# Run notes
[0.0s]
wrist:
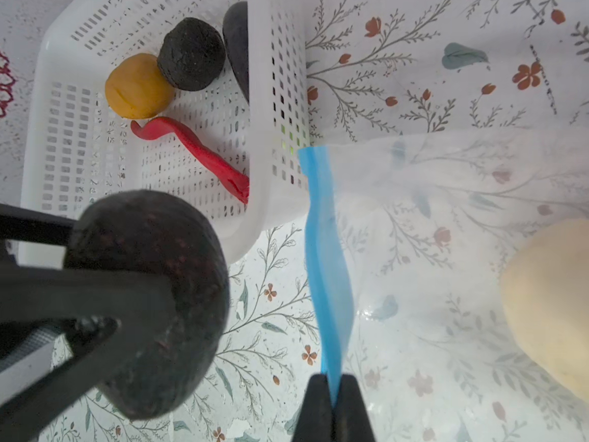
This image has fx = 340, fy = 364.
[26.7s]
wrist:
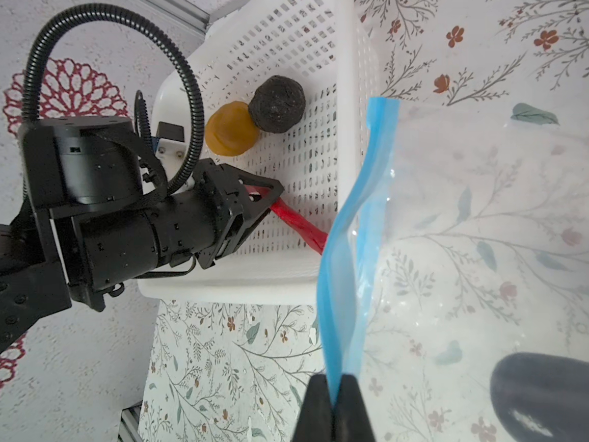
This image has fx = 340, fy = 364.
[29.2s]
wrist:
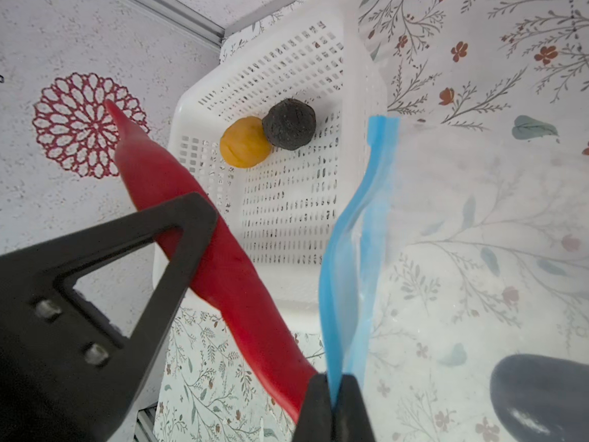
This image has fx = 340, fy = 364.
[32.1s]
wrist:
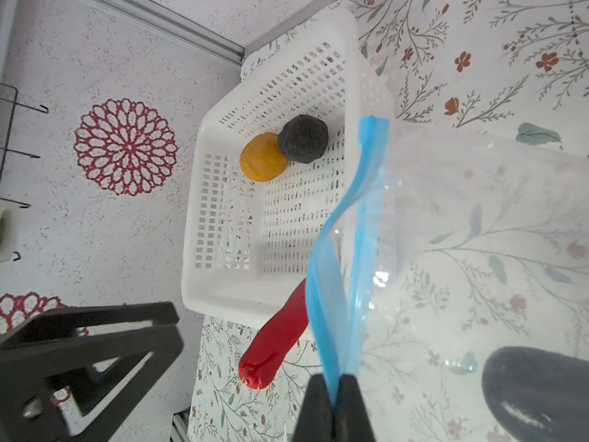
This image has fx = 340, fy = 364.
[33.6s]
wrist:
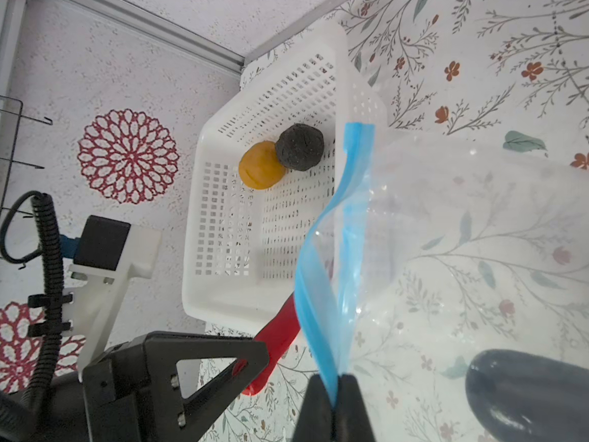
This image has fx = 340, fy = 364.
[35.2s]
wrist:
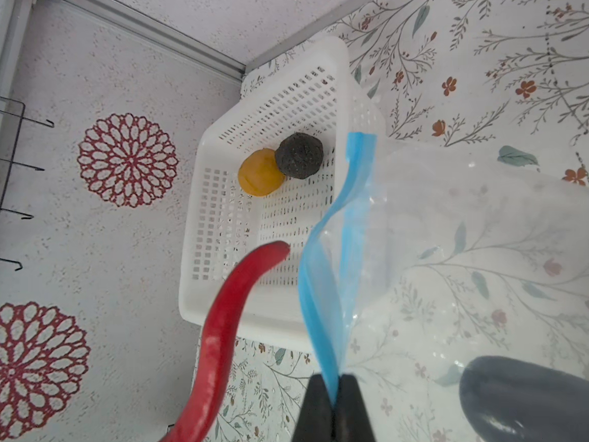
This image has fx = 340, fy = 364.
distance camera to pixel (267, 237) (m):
0.552
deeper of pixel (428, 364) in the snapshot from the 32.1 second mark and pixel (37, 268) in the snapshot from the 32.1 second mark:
pixel (37, 268) in the snapshot from the 32.1 second mark
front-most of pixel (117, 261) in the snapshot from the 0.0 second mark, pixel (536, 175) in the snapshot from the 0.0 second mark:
pixel (117, 261) in the snapshot from the 0.0 second mark
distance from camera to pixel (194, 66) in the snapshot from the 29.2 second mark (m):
0.731
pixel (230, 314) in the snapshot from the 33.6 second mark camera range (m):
0.396
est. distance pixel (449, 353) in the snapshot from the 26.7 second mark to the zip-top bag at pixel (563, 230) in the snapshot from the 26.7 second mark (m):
0.107
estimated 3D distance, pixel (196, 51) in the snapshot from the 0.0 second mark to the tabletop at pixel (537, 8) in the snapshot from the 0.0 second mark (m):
0.284
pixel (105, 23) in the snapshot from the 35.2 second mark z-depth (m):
0.663
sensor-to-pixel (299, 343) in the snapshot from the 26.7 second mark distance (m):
0.381
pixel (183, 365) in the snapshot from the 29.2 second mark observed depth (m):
0.619
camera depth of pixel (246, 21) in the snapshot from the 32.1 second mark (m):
0.655
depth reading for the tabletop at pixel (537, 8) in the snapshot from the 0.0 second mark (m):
0.193
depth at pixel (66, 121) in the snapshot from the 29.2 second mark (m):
0.615
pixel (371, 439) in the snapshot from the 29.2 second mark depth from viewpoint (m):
0.071
